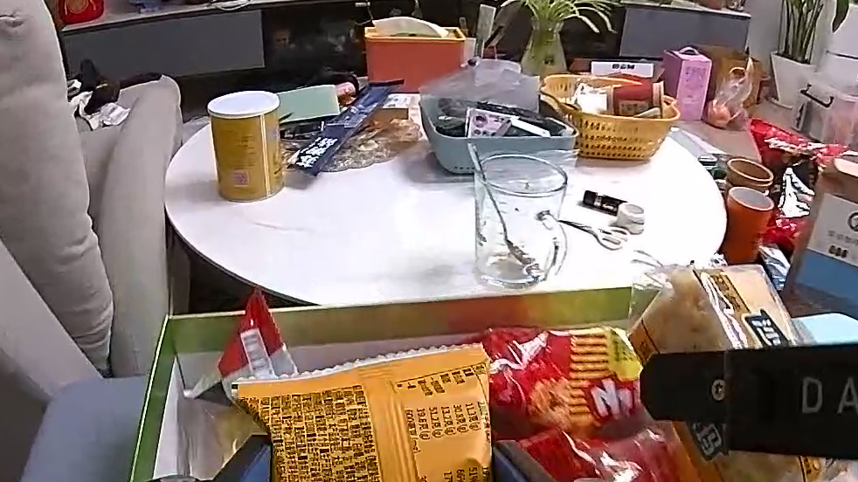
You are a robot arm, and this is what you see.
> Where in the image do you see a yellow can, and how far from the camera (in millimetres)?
(245, 144), 739 millimeters
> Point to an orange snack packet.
(370, 458)
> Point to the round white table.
(379, 231)
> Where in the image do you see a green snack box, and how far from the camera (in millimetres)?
(152, 406), 276 millimeters
